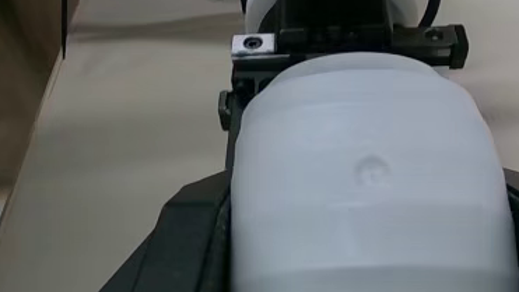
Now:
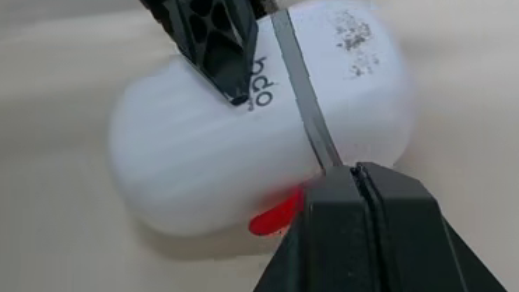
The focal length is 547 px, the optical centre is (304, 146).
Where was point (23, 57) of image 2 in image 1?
[166, 51]
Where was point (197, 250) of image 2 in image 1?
out of view
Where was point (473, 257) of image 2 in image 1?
on the gripper
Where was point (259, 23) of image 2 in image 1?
moved
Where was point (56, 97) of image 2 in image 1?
[198, 117]
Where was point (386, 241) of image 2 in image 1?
on the gripper
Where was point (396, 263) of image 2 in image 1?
on the gripper
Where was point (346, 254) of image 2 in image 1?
on the gripper
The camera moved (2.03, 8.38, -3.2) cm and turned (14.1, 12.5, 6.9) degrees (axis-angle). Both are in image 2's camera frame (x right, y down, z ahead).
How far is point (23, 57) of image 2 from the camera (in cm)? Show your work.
In image 1: (166, 51)
Lens distortion: small
Corrected for the turn = (166, 51) rotated by (-14.1, -12.5, -6.9) degrees = (28, 211)
Shift in y = 211 - 57 = 154 px
Pixels from centre = 211 - 146 = 65 px
Depth = (focal length * move down - pixels from centre * move ahead) / shift = (547 * 8.38 - 65 * (-3.2)) / 154 = (4583.86 - (-208)) / 154 = 4791.86 / 154 = 31.1 cm
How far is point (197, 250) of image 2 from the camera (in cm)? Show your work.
In image 1: out of view, so can't triangulate
Estimated depth ≈ 18.7 cm
